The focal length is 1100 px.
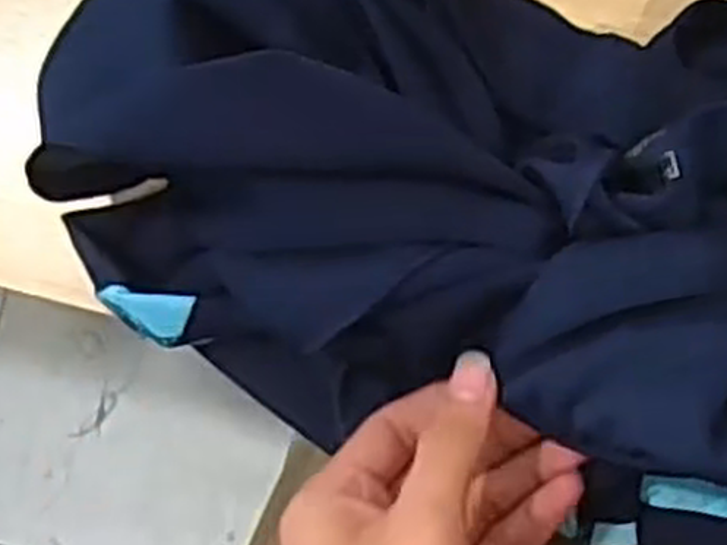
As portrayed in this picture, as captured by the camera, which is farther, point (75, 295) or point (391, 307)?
point (75, 295)

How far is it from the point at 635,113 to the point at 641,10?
0.169 feet

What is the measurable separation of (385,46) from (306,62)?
0.096ft

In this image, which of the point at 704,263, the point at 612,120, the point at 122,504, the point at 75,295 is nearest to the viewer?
the point at 704,263

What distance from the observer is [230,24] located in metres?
0.386

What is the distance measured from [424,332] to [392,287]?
0.82 inches

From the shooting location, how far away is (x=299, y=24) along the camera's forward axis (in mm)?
392

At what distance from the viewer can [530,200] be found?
1.273 feet

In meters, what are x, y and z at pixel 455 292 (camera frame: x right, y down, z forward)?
(0.032, 0.007, 0.378)

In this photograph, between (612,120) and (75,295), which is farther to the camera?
(75,295)

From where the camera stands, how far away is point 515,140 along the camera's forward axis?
41.0cm

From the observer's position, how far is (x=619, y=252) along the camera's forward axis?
37.1 cm

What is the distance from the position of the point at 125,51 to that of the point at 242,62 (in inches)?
1.62

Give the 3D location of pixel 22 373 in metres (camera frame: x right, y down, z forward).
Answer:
(-0.380, 0.114, 1.314)

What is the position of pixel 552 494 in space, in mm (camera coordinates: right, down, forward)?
(69, 81, 397)

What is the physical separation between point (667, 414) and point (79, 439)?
1.055 metres

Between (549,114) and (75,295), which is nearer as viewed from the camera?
(549,114)

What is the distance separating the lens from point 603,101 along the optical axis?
0.416 m

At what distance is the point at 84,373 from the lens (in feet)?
4.263

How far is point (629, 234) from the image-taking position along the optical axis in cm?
37.3

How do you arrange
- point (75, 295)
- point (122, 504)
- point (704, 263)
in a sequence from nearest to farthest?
point (704, 263), point (75, 295), point (122, 504)

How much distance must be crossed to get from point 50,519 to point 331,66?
1036 mm

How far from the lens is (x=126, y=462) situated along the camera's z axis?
1298 millimetres
